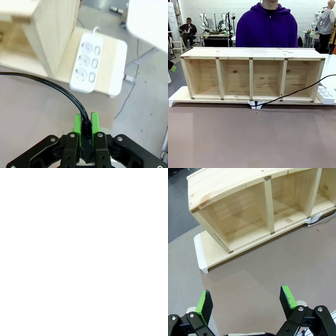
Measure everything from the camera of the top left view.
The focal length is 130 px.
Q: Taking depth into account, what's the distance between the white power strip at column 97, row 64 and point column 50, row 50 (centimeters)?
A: Around 18.1 cm.
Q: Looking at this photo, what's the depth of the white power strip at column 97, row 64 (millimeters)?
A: Depth: 361 mm.
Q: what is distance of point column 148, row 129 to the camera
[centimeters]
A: Point column 148, row 129 sits about 136.4 cm away.
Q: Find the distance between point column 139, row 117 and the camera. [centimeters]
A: It's roughly 136.8 cm from the lens.
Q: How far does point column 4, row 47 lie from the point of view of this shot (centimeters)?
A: It's about 34.3 cm away.
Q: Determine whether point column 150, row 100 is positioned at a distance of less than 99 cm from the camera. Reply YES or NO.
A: NO
